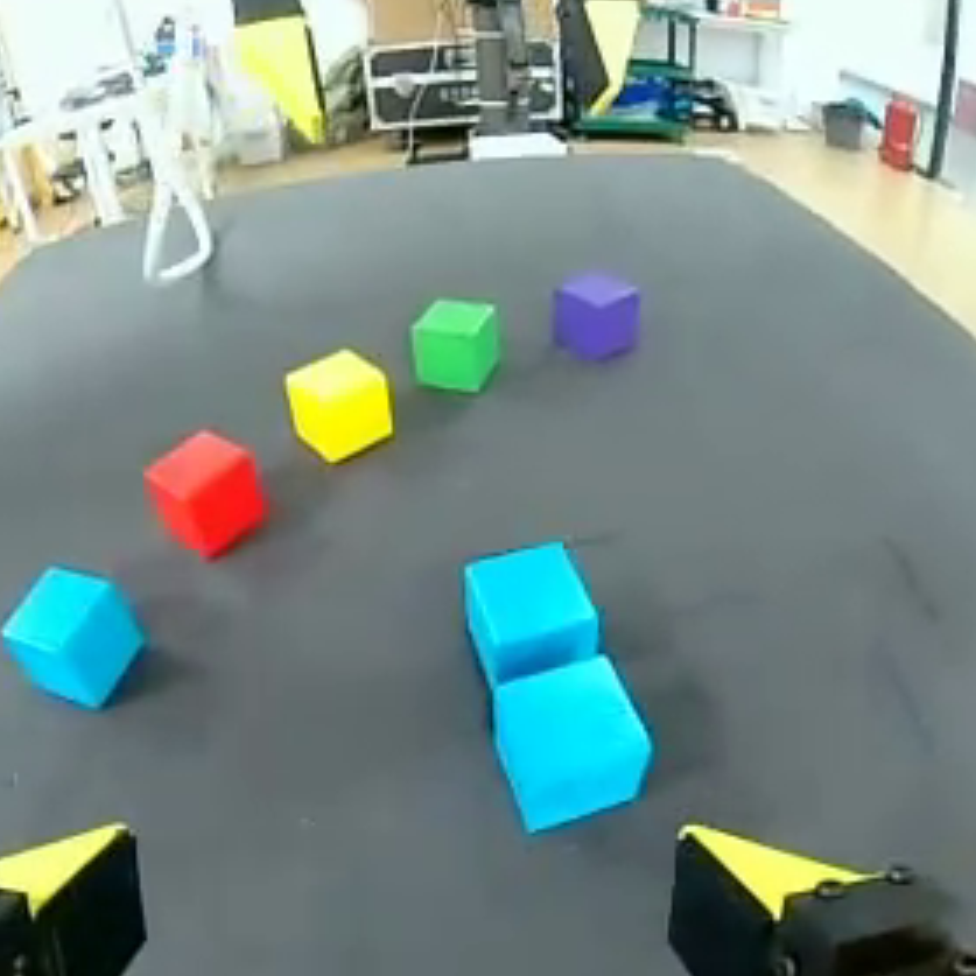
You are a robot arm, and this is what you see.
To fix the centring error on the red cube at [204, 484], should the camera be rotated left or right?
left
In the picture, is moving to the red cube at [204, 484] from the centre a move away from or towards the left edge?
towards
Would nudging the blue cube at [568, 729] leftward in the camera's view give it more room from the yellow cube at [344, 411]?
no
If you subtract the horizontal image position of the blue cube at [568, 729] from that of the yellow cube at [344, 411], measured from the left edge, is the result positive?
no
